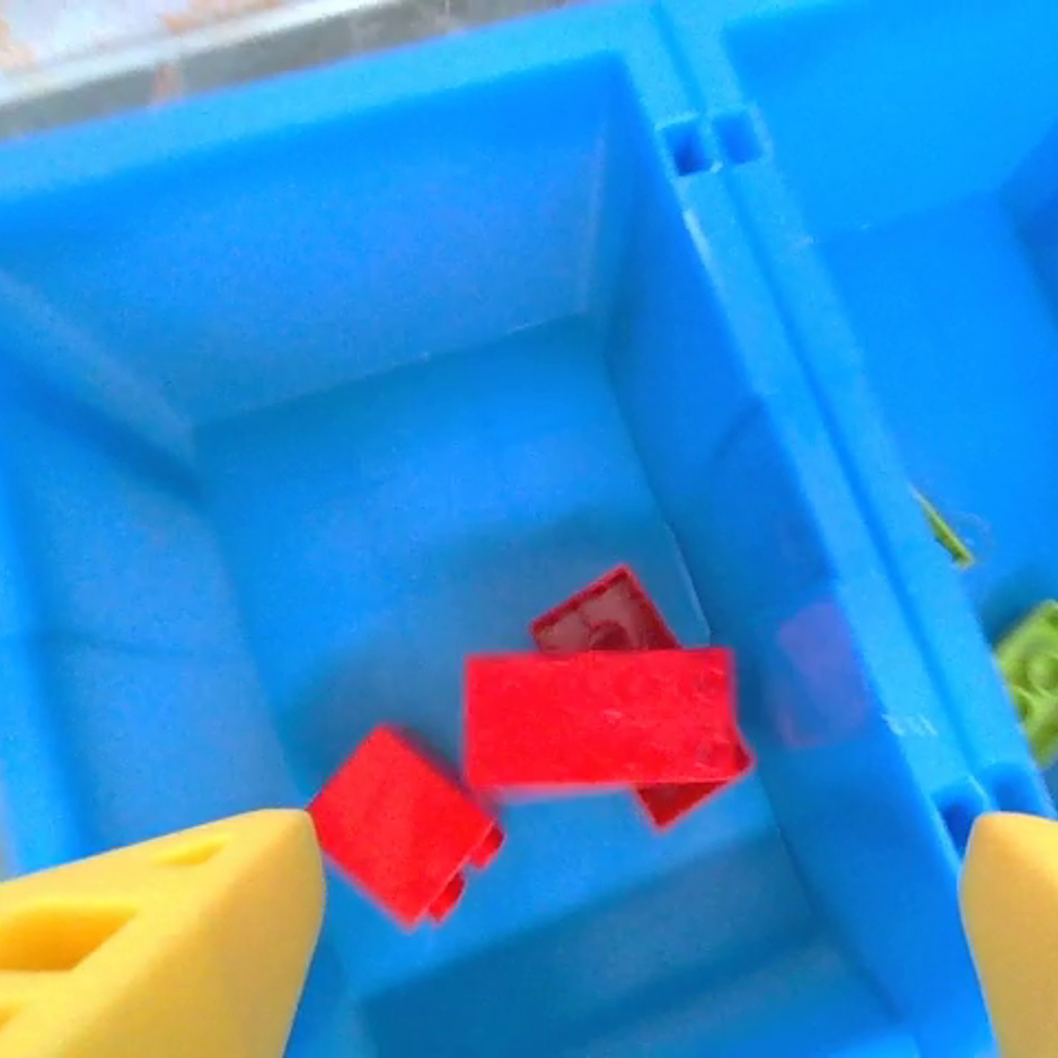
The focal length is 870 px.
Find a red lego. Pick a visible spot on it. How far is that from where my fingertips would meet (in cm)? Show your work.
Where the fingertips would meet: pixel (639, 852), depth ≈ 9.4 cm
Red lego: pixel (397, 825), depth ≈ 21.0 cm
Forward = object depth − fingertip depth = 21.0 − 9.4 = 11.6 cm
Right of the fingertips ≈ -5.7 cm
Down from the fingertips ≈ 3.7 cm
Straight-line distance = √(forward² + right² + down²) = √(11.6² + (-5.7)² + 3.7²) = 13.4 cm
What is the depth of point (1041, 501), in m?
0.28
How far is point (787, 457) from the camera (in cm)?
15.9
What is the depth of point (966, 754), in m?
0.15
